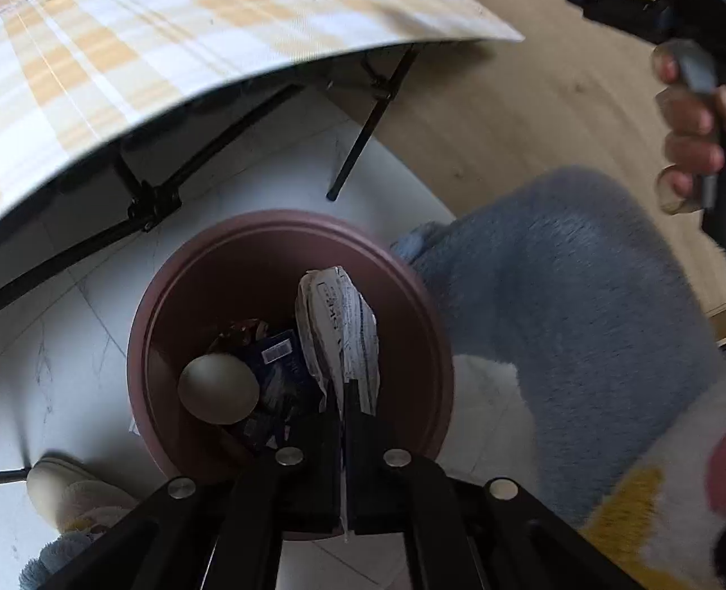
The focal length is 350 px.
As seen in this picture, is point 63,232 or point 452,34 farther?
point 63,232

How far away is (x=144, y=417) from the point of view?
18.3cm

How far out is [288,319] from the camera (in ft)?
1.436

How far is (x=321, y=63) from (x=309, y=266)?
0.705ft

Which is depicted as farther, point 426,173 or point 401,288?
point 426,173

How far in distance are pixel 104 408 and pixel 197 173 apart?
496mm

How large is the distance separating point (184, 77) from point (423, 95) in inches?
30.07

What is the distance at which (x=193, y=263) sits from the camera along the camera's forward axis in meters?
0.242

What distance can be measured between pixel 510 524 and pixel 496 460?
808 millimetres

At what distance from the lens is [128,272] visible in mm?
511

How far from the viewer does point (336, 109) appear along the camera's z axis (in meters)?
0.884

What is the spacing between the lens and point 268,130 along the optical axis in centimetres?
75.4

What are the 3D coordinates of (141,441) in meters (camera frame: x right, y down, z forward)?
(-0.345, 0.232, 0.427)

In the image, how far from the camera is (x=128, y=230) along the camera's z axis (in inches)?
9.75

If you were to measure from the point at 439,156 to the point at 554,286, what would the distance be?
670 millimetres

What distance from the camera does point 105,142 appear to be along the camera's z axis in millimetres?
82

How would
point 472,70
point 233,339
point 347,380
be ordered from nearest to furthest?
point 347,380, point 233,339, point 472,70

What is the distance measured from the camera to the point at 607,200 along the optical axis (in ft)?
0.728

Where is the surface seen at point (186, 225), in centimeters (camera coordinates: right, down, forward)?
(-33.4, -13.4, 58.9)

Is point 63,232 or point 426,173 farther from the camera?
point 426,173

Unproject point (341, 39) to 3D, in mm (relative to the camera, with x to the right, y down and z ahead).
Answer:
(-10, -146, 158)

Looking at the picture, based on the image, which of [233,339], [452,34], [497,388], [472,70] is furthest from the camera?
[497,388]

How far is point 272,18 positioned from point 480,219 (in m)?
0.265
